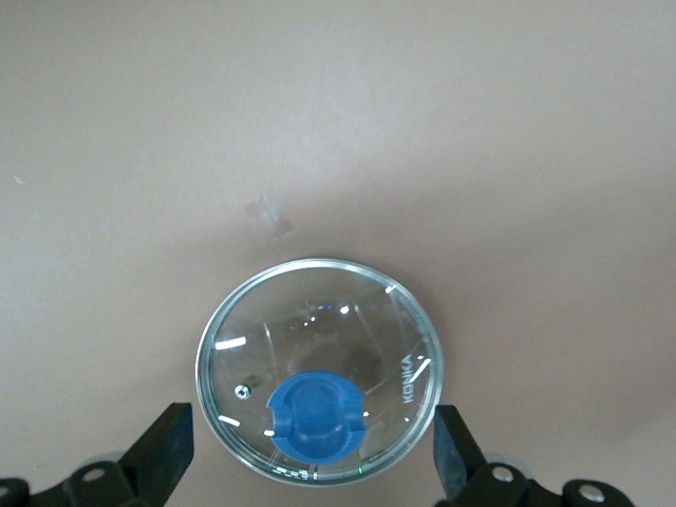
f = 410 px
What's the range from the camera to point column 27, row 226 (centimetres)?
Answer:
approx. 27.0 centimetres
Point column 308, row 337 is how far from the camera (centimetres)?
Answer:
approx. 29.0 centimetres
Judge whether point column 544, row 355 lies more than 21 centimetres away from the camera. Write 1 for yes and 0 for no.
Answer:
1
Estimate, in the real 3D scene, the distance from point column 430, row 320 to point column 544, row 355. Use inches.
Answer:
approx. 3.5 inches
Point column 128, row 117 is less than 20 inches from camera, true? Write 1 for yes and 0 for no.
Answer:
1
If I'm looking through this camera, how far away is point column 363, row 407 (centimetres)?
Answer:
approx. 30.1 centimetres
